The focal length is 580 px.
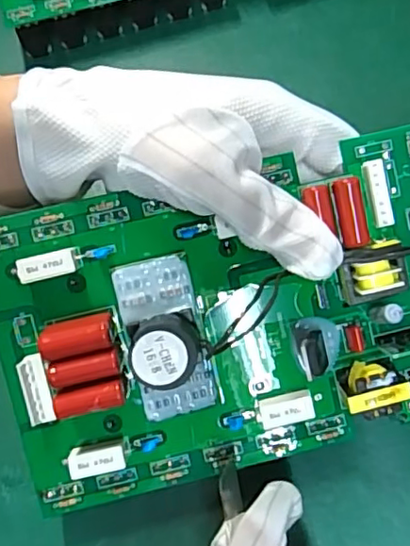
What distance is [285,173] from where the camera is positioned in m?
0.239

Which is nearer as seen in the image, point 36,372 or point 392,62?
point 36,372

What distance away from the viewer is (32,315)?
247 mm

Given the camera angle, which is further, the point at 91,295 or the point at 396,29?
the point at 396,29

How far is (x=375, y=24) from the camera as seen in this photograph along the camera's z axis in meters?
0.357

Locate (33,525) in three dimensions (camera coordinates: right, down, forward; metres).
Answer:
(-0.077, 0.114, 0.278)

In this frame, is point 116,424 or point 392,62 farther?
point 392,62

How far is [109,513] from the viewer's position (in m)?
0.277

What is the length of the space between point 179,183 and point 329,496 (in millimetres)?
159

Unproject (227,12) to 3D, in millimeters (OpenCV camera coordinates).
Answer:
(15, -168, 369)

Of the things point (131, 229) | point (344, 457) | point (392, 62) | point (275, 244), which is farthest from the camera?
point (392, 62)

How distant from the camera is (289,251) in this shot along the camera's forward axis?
0.218 meters

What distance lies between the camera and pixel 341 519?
10.37 inches

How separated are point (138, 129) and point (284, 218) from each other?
0.063 meters

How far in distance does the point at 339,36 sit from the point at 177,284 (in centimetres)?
21.7

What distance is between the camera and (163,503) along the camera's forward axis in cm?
27.5

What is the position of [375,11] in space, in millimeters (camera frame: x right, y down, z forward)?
(109, -168, 360)

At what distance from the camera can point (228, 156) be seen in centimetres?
20.9

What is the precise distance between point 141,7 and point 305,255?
0.226m

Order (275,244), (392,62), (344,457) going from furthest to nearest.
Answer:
(392,62) → (344,457) → (275,244)

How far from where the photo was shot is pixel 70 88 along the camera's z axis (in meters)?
0.229

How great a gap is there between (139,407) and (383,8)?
0.289 meters

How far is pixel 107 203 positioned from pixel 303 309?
93 mm
